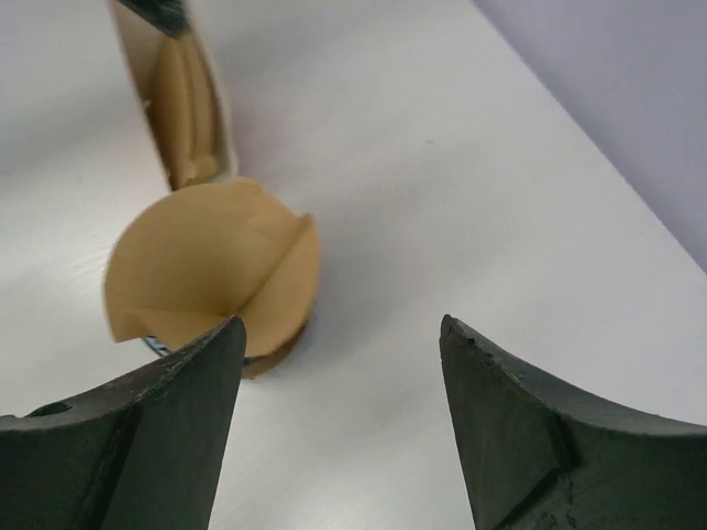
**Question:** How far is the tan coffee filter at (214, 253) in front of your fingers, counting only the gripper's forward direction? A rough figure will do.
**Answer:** roughly 0.09 m

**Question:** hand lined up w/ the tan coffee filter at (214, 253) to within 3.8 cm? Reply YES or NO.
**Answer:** NO

